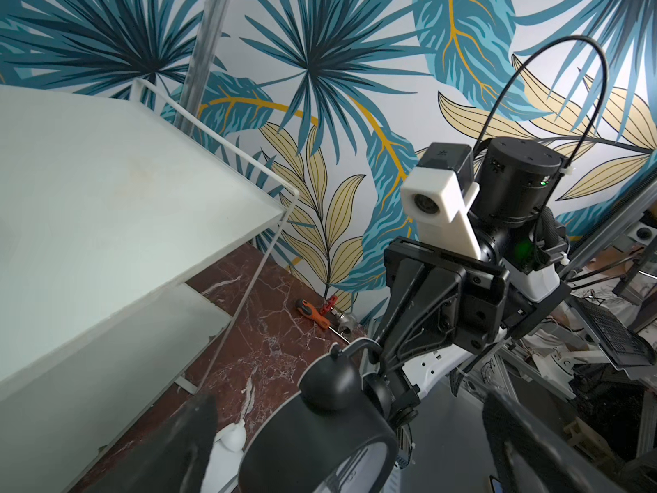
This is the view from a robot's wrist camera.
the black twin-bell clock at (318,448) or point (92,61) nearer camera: the black twin-bell clock at (318,448)
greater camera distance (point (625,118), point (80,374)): point (625,118)
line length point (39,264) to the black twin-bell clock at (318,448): 15.3 cm
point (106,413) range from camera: 25.3 cm
